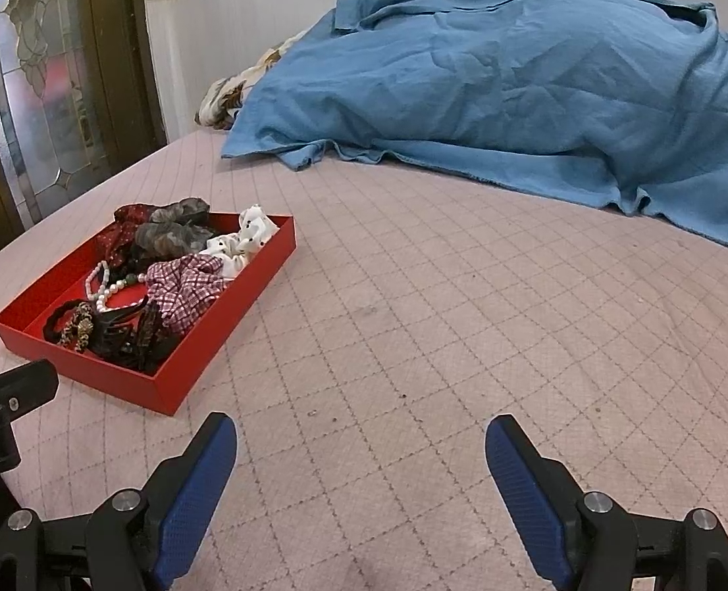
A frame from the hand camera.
Which object has the greater depth, the point at 678,206 or the point at 141,369? The point at 678,206
Compute the depth of the point at 594,131 in camera coordinates. (in centimeters) Round it. ~49 cm
Estimate depth: the point at 153,94. (in centimeters) Round it. ~109 cm
